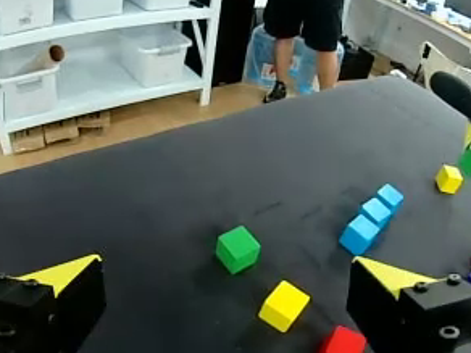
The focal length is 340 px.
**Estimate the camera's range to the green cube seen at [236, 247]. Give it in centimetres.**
30.4 cm

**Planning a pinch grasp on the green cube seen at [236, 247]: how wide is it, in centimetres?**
3.8 cm

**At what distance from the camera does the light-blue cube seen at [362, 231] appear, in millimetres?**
334 mm

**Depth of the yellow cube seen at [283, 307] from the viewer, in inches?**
10.1 in

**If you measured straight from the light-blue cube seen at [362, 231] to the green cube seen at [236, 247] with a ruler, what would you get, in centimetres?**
14.0 cm

